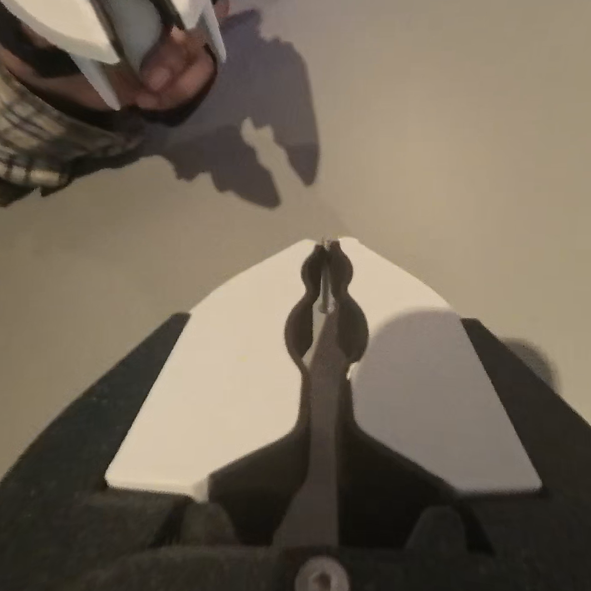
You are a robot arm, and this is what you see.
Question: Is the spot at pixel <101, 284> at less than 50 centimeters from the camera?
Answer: yes

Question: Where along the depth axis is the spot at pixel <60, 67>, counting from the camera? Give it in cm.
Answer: 19.4 centimeters

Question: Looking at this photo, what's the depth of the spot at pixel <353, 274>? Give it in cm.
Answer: 10.9 centimeters

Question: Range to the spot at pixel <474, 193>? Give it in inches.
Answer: 7.5 inches

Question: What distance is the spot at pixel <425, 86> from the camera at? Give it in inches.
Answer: 8.9 inches

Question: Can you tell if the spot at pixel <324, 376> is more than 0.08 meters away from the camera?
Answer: yes

